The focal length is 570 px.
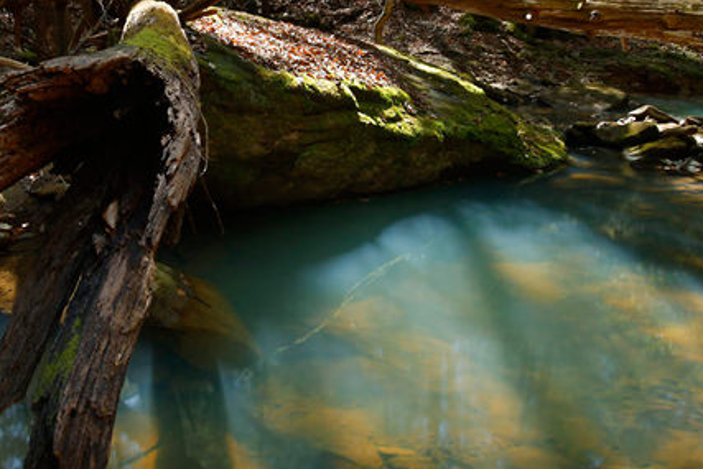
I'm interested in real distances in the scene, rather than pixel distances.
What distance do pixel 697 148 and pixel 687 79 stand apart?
5.76 metres

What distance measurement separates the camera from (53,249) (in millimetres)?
2354

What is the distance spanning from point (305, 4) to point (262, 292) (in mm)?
9517

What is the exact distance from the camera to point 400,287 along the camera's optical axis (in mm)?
5122

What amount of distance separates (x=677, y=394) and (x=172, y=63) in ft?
12.2

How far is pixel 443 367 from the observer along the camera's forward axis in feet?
13.6

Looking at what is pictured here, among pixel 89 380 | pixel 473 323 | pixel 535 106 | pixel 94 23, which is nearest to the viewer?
pixel 89 380

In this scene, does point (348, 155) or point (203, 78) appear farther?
point (348, 155)

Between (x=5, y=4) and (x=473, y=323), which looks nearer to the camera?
(x=473, y=323)

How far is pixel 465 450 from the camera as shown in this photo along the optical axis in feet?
11.3

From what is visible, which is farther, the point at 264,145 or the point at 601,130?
the point at 601,130

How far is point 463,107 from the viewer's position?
26.0ft

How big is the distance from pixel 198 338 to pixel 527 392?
2.16 meters

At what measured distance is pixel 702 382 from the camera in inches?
169

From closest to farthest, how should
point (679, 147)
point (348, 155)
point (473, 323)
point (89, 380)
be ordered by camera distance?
point (89, 380) → point (473, 323) → point (348, 155) → point (679, 147)

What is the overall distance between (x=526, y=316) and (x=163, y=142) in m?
3.43

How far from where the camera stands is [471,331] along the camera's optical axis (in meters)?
4.62

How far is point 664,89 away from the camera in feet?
45.3

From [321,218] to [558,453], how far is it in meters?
3.27

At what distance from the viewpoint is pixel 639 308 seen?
5.18m

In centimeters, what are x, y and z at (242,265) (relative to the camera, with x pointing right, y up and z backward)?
(-101, -27, -510)

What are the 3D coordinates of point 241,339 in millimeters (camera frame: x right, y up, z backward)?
(-815, -743, -4087)

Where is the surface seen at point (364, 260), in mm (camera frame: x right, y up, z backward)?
(73, -222, -5451)
